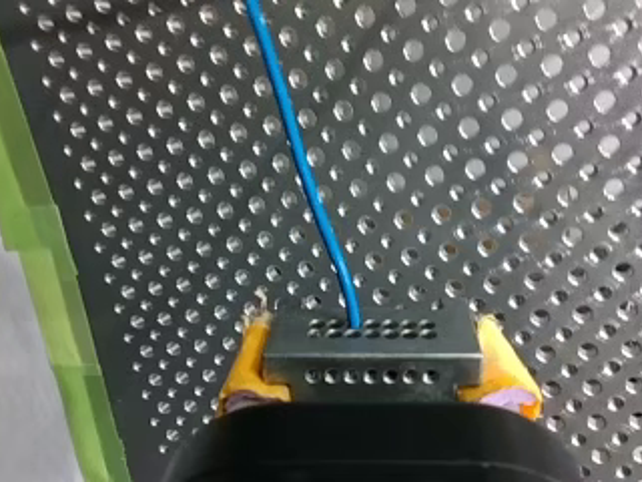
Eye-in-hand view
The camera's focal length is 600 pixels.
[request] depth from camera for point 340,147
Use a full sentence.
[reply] The distance from the camera to point 340,147 is 0.310 m.
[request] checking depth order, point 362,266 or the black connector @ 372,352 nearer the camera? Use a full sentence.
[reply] In the comparison between point 362,266 and the black connector @ 372,352, the closer to the camera is the black connector @ 372,352.
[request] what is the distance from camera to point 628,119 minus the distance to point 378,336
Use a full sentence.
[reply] Along the optical axis, point 628,119 is offset behind point 378,336 by 0.146 m.
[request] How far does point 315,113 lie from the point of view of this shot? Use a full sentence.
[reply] Point 315,113 has a depth from the camera of 0.311 m.
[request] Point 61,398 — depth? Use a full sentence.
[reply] From the lens, point 61,398 is about 0.427 m away.
